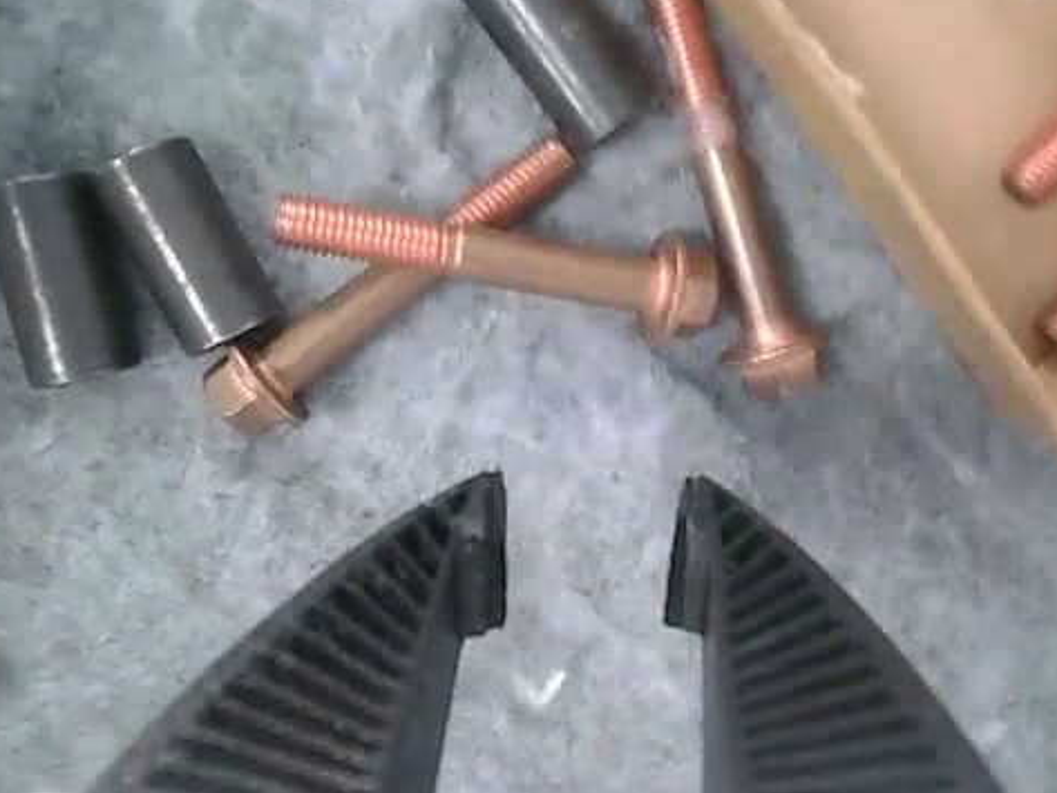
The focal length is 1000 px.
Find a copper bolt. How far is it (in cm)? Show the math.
Position in the image: (774, 356)
Endpoints: (650, 9), (789, 391)
Apparent size = sqrt((789 - 650)**2 + (391 - 9)**2) = 407 px
Physical size ~ 7.2 cm
Distance from the camera = focal length * physical size / apparent size = 1000 * 7.2 / 407 = 17.7 cm
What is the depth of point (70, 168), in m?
0.17
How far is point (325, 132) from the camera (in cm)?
17.7
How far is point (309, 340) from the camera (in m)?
0.17
